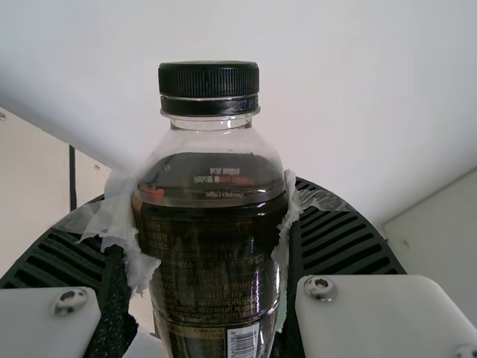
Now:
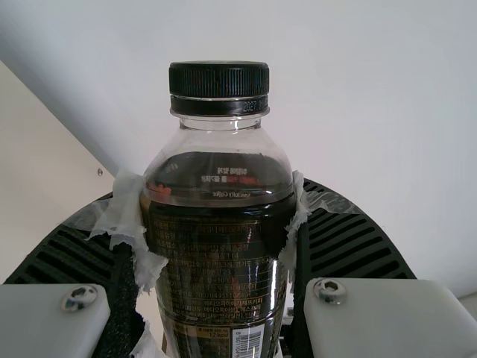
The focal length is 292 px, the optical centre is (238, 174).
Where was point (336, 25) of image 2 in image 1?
out of view
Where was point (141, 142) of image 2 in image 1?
[54, 71]
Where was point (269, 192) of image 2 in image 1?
moved
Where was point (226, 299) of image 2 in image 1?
moved
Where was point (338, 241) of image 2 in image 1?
on the gripper
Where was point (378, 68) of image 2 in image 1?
out of view
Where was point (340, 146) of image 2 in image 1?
[290, 28]
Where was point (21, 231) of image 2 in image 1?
out of view
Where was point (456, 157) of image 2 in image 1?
[432, 18]
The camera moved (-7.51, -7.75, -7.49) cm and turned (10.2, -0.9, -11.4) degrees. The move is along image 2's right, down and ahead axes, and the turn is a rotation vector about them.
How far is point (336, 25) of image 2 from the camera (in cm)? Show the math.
Same point in image 1: out of view, so can't triangulate
Depth: about 39.7 cm
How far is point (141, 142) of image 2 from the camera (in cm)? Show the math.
Same point in image 1: (54, 71)
Lens distortion: small
With the camera's turn undone = (54, 71) rotated by (-10.2, 0.9, 11.4) degrees = (87, 96)
Disparity in x = 87 - 141 = -54 px
Pixels from centre = 87 - 238 = -151 px
Depth = (focal length * move right - pixels from centre * move ahead) / disparity = (292 * (-7.51) - (-151) * (-7.49)) / (-54) = (-2192.92 - 1130.99) / (-54) = -3323.91 / (-54) = 61.6 cm
